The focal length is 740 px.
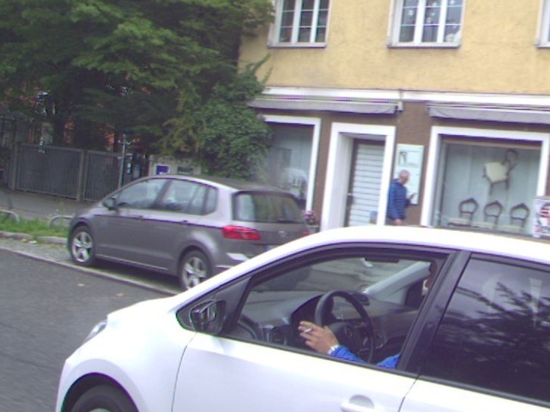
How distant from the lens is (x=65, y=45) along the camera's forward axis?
1927 centimetres

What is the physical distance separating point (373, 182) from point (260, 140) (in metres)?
3.03

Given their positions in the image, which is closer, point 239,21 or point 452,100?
point 452,100

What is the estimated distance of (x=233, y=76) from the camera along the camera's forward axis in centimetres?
1878

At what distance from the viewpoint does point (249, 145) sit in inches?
710

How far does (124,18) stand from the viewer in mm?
17578

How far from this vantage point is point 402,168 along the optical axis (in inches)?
620

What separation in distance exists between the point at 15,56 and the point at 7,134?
77.2 feet

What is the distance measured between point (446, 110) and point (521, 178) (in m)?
2.05

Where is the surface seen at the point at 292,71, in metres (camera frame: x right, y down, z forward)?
(0.47, -3.11, 18.06)

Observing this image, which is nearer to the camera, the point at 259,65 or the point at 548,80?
the point at 548,80

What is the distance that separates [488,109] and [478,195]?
6.60 feet

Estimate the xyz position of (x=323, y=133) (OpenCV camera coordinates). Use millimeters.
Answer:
(1140, -1604, 17293)

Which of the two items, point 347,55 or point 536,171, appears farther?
point 347,55

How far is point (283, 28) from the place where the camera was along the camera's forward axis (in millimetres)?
18684

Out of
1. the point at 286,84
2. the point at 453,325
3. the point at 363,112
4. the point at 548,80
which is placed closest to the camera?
the point at 453,325

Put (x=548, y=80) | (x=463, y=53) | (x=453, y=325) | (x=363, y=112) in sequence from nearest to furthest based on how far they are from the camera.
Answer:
(x=453, y=325), (x=548, y=80), (x=463, y=53), (x=363, y=112)

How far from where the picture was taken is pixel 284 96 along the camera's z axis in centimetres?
1814

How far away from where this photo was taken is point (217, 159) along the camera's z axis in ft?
62.0

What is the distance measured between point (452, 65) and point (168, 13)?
27.0 feet

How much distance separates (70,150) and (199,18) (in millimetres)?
5463

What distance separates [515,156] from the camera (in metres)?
14.8

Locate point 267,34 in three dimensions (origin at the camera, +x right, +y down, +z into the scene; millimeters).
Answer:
(-113, -4043, 18638)
